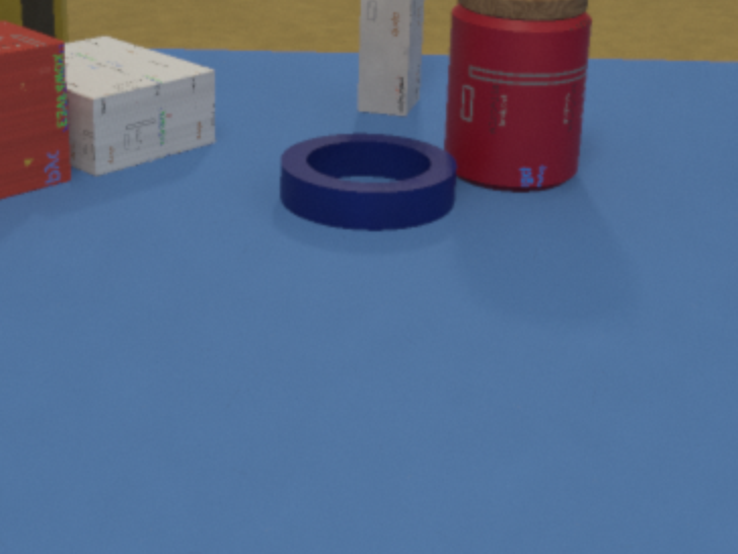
the jar at (518, 80) depth (from camera) - 83.8 cm
point (67, 92) camera distance - 86.8 cm
camera-to-point (633, 520) distance - 54.4 cm
point (59, 169) distance to camera - 85.6 cm
point (1, 100) rearward offset from point (576, 449) - 22.0 cm
depth to point (416, 65) - 102.3 cm
range the jar at (518, 80) to point (376, 167) - 11.0 cm
